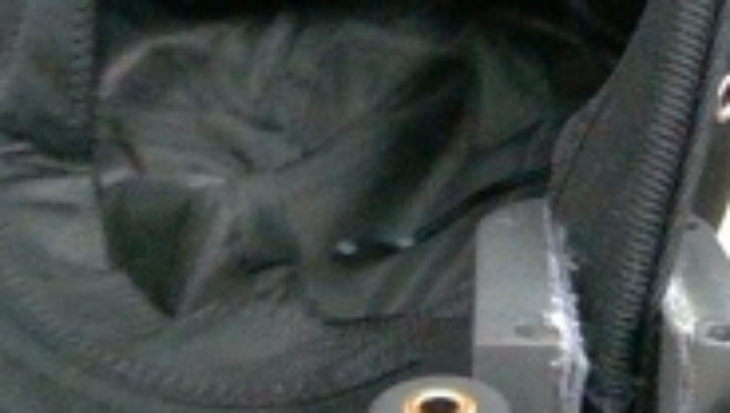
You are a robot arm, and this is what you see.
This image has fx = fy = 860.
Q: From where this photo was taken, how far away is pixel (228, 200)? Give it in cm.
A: It's 26.6 centimeters away.
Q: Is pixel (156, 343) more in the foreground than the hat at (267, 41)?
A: yes
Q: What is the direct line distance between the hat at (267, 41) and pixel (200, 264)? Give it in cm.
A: Estimated: 8.4 centimeters.
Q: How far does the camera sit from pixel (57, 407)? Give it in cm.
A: 22.5 centimeters, roughly.
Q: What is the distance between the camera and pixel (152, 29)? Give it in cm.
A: 29.2 centimeters from the camera.
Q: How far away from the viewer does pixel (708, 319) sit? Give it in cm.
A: It's roughly 7.8 centimeters from the lens.
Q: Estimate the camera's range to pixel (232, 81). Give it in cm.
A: Estimated at 29.4 centimeters.
